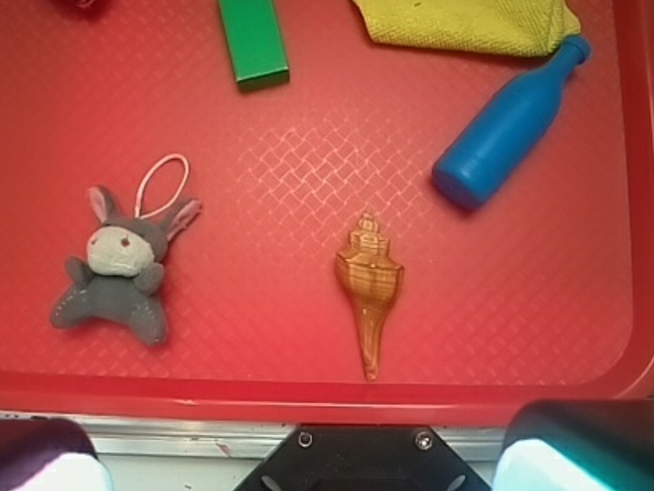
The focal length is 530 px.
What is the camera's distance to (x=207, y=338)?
0.966ft

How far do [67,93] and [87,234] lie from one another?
8.8 cm

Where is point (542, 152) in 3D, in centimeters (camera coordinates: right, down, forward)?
(12.7, -5.4, 31.7)

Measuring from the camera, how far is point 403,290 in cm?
30.2

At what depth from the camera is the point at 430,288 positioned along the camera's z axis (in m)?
0.30

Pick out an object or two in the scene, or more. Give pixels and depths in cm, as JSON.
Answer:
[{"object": "toy", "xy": [120, 267], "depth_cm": 25.6}]

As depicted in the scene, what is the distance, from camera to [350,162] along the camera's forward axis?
30.9 centimetres

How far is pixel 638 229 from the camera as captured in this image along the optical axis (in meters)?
0.31

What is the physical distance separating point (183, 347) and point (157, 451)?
6.1 cm

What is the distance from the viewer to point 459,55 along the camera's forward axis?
0.32m

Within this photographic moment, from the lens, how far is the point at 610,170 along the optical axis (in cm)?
31.8

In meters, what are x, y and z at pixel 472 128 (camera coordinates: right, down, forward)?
(0.080, -0.064, 0.296)

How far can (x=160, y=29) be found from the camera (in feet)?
1.03

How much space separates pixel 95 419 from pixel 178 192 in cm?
13.8

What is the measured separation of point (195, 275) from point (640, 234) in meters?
0.26
